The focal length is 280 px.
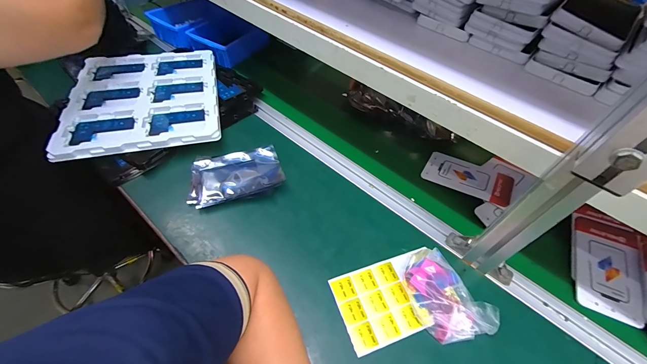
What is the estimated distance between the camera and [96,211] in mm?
698

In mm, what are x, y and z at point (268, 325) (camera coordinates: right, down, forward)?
(-60, 158, 311)

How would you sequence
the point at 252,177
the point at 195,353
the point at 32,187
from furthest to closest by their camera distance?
the point at 32,187 > the point at 252,177 > the point at 195,353

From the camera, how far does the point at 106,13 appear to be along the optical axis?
0.596 meters

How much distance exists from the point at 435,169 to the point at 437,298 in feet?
0.870

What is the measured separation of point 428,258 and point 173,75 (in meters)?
0.645

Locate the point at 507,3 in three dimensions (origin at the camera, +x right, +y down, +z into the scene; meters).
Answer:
(0.252, -0.244, 0.388)

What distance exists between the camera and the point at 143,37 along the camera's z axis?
79.1 centimetres

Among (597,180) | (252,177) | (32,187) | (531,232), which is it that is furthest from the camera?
(32,187)

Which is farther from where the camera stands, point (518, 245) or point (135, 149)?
point (135, 149)

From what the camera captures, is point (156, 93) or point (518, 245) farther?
point (156, 93)

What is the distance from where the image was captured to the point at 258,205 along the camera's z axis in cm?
47.6

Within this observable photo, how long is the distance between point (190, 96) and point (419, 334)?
1.968 feet

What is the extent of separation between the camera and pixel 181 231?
17.29 inches

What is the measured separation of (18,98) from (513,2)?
789 millimetres

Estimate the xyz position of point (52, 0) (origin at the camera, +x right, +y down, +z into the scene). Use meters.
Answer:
(-0.452, -0.304, 0.475)

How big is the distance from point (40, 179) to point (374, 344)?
26.29 inches

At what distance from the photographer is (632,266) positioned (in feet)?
1.475

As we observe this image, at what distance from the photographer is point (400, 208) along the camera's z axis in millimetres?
517

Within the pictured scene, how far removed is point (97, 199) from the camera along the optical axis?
2.223 feet

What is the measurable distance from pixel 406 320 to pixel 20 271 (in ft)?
2.905

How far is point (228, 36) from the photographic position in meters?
0.754
